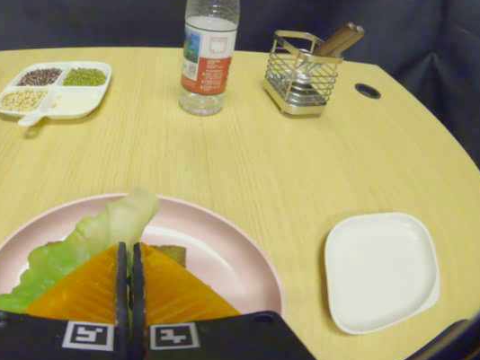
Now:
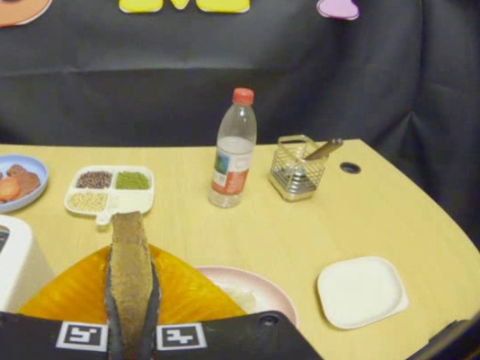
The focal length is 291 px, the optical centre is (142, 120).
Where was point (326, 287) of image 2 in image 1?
[335, 254]
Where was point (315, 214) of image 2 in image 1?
[325, 138]
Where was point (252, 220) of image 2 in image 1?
[236, 137]
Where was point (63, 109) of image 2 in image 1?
[28, 15]
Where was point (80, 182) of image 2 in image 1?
[22, 80]
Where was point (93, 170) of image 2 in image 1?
[42, 67]
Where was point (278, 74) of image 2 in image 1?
out of view
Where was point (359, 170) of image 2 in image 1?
[378, 95]
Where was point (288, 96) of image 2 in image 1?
[291, 5]
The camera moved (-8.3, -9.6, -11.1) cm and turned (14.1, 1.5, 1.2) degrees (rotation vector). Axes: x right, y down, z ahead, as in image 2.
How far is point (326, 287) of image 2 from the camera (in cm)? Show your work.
Same point in image 1: (335, 254)
Lens distortion: too large to triangulate
Depth by eye ≈ 26.2 cm
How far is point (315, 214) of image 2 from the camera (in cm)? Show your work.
Same point in image 1: (325, 138)
Lens distortion: too large to triangulate
Depth by eye ≈ 43.6 cm
